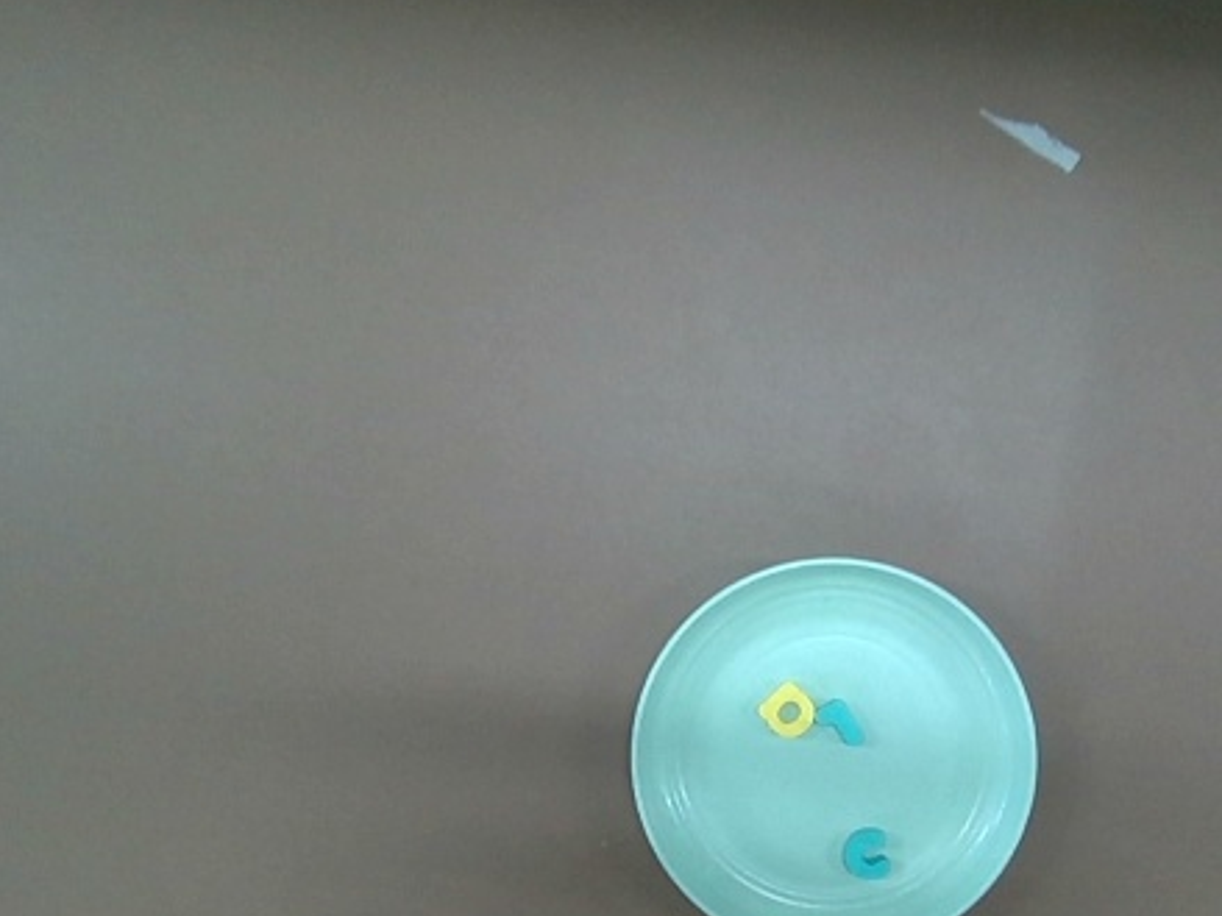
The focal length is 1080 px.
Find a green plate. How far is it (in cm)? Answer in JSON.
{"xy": [922, 758], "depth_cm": 54.5}
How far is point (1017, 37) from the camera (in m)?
0.53
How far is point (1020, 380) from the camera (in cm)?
53.8
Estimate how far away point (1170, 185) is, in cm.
53.0
